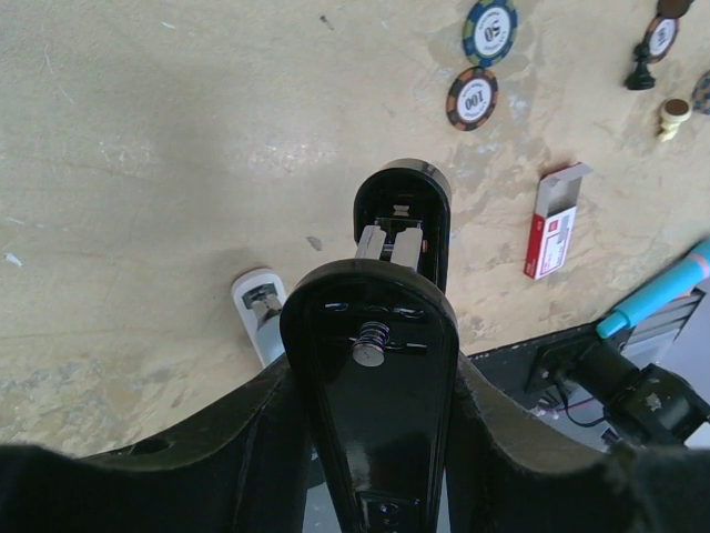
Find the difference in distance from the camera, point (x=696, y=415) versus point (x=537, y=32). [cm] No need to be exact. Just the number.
17
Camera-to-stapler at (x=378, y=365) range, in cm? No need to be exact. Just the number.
11
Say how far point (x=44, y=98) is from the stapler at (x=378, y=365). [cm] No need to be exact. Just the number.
18
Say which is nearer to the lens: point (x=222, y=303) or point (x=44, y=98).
point (x=44, y=98)
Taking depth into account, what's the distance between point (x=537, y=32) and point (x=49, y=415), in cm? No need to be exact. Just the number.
37
